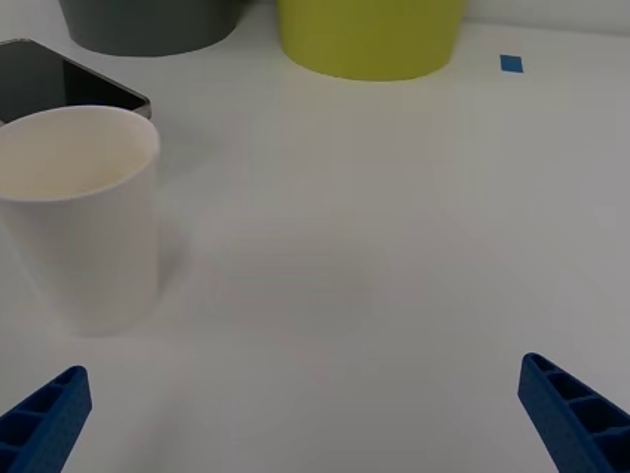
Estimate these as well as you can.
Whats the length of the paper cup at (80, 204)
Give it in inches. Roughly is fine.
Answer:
~4 inches.
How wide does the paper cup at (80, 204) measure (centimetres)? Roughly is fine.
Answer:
~6 centimetres.
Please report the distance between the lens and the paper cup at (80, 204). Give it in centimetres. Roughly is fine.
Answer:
~21 centimetres.
